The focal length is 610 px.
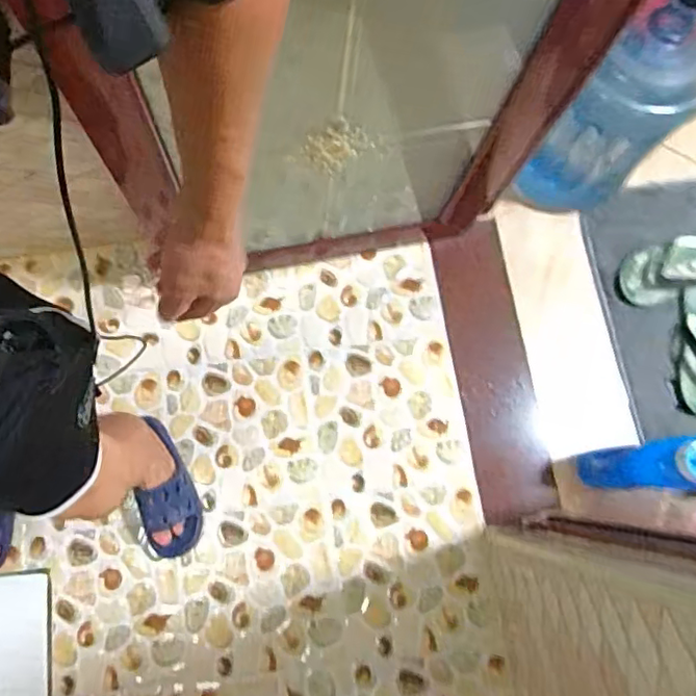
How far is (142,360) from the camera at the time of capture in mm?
1222

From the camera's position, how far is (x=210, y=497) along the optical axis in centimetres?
119.2

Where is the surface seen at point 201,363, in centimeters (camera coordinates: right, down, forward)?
(-31.0, 3.3, 123.6)

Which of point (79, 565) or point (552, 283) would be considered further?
point (552, 283)

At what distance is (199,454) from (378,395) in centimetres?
38.4

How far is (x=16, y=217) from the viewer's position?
1071 millimetres

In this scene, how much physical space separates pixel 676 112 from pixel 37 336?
1036 millimetres

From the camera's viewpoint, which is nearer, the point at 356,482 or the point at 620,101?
the point at 620,101

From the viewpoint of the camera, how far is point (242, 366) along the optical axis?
1244 millimetres

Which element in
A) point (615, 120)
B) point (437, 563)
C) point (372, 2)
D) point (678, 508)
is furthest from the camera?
point (372, 2)

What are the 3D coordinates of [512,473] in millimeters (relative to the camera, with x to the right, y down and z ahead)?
(315, 248, 1257)

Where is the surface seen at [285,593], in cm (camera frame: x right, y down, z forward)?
(-12.6, 47.2, 117.2)

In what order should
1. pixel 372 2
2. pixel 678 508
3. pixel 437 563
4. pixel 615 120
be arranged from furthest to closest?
pixel 372 2
pixel 437 563
pixel 615 120
pixel 678 508

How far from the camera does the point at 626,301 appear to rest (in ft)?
4.41

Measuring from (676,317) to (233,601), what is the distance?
41.36 inches

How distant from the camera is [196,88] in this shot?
311 mm

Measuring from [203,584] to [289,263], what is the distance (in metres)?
0.67

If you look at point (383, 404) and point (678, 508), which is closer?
point (678, 508)

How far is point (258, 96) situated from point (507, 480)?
3.495ft

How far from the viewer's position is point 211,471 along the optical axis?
1.20 meters

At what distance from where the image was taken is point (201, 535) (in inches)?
46.07

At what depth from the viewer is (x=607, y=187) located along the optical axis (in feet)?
4.23

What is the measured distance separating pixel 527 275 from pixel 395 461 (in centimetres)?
47.4
